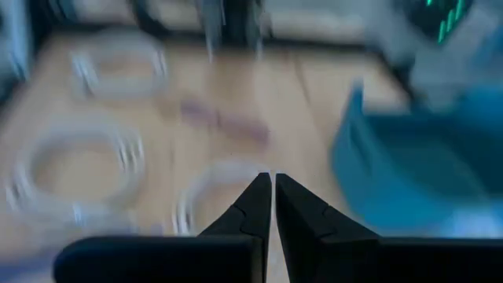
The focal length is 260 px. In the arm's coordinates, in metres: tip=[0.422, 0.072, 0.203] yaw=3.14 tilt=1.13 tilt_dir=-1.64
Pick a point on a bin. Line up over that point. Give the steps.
Bin: pixel (409, 157)
Where the gripper would land: below the image
Error right in the image: about 0.293 m
Error up in the image: about 0.218 m
Image right, in the arm's axes = (cos(yaw), sin(yaw)) = (cos(3.14), sin(3.14)) = (-1.000, 0.002)
Image up, in the arm's axes = (-sin(yaw), cos(yaw)) = (-0.002, -1.000)
Move = error right * image right + error up * image up = 0.293 * (-1.000, 0.002) + 0.218 * (-0.002, -1.000) = (-0.293, -0.217) m
New position = tip + move = (0.422, 0.072) + (-0.293, -0.217) = (0.129, -0.145) m
Distance to move = sqrt((-0.293)^2 + (-0.217)^2) = 0.365 m
Lined up before moving (within 0.02 m)? 0.365 >= 0.02, so no
